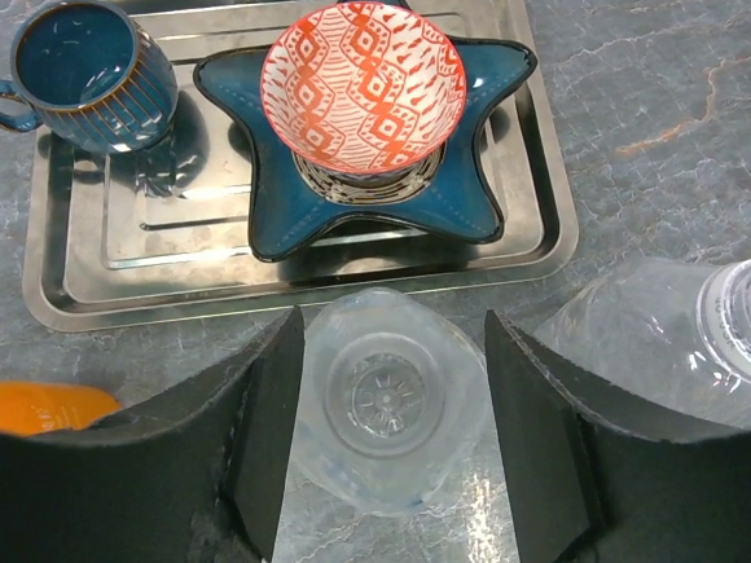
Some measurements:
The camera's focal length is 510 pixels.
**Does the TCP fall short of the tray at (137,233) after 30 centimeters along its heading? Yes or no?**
no

